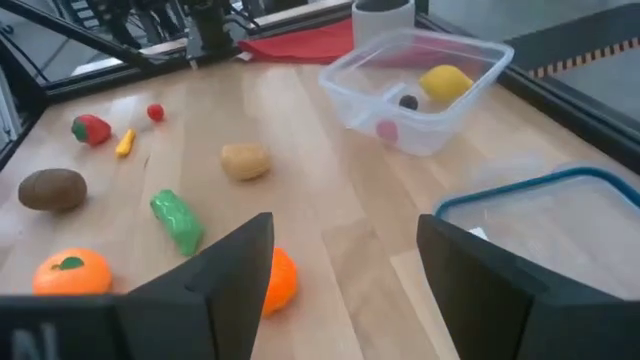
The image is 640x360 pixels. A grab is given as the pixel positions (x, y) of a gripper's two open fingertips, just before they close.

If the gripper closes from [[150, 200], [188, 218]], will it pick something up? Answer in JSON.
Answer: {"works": false, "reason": "finger_hits_object"}

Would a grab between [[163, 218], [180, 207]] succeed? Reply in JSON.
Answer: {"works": false, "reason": "too_narrow"}

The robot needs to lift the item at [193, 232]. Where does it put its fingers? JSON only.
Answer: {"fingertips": [[158, 237], [202, 208]]}

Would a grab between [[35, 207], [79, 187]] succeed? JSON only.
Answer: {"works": false, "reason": "too_narrow"}

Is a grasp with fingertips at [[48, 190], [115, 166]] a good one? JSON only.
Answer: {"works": false, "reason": "finger_hits_object"}

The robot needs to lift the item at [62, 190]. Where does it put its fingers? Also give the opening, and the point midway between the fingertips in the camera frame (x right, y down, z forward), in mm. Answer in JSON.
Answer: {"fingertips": [[21, 209], [92, 182]], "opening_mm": 82, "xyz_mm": [-315, 23, 386]}

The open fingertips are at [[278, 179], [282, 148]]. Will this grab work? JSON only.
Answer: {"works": false, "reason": "misses"}

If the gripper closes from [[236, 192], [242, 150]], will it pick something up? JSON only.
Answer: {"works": true}

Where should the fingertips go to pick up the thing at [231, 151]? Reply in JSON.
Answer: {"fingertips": [[213, 172], [284, 156]]}

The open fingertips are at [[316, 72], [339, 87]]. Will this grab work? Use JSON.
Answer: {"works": false, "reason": "off_balance"}

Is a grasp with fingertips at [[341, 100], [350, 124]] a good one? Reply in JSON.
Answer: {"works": false, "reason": "slips"}

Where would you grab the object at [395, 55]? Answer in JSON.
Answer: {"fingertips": [[451, 101], [508, 107]]}

